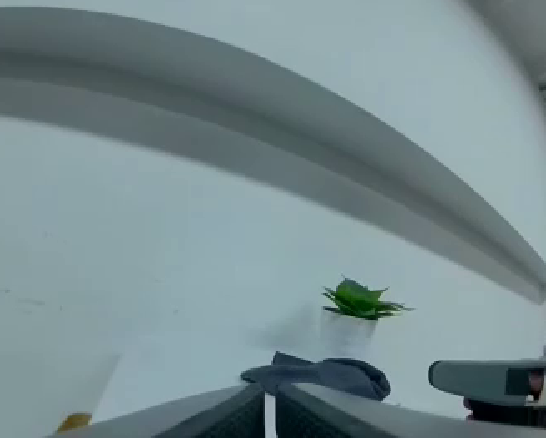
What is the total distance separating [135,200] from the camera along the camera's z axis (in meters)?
0.44

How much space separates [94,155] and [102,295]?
0.860ft

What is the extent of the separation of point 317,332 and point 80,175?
23.27 inches

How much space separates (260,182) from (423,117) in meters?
0.41

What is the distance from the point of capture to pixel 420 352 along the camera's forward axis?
0.66 m

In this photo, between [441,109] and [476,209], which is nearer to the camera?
[441,109]

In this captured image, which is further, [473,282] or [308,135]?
[473,282]

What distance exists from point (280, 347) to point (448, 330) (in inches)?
26.23

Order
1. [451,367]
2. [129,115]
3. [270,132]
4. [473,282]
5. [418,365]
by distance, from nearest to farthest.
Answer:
[451,367] → [129,115] → [270,132] → [418,365] → [473,282]

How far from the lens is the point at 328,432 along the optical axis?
0.06 meters

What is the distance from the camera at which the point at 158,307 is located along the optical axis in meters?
0.43

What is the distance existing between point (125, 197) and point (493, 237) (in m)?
1.24

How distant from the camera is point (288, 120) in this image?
554 mm

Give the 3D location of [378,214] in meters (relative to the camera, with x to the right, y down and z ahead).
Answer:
(0.280, -0.019, 0.645)

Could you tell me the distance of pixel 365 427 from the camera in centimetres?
5.5

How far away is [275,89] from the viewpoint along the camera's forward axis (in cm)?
46.3

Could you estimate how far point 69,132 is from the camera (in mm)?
405

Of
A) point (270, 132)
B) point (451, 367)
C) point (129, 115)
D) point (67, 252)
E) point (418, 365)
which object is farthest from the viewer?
point (418, 365)

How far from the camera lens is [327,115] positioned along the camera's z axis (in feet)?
1.66

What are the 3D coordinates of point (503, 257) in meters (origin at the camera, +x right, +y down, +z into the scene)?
(1.105, 0.139, 0.949)

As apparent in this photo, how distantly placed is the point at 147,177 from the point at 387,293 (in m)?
0.64

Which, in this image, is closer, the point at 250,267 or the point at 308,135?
the point at 250,267

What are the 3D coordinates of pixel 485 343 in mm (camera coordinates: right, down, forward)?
(970, 524, 842)
